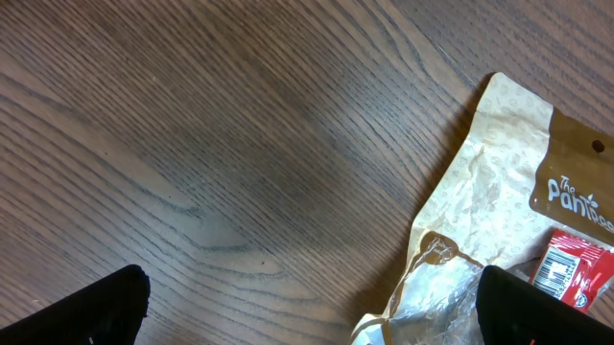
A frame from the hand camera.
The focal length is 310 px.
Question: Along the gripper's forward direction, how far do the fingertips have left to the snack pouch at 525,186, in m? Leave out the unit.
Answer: 0.08

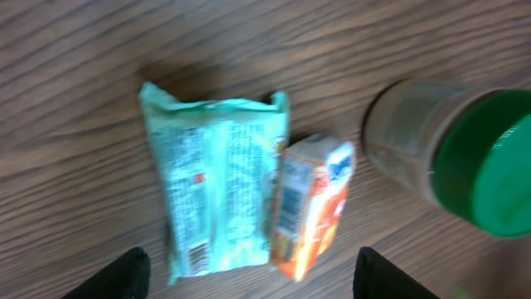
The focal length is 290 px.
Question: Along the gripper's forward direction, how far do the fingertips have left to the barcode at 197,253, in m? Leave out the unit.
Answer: 0.06

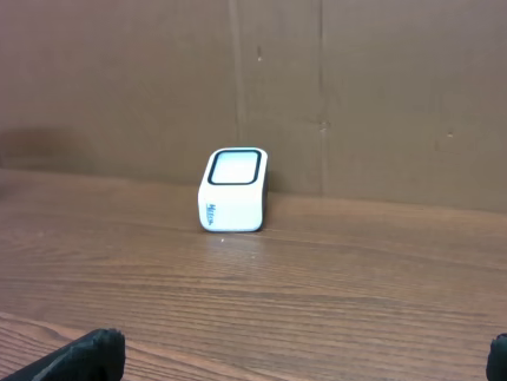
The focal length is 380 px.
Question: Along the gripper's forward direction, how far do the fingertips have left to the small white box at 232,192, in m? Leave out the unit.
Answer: 0.42

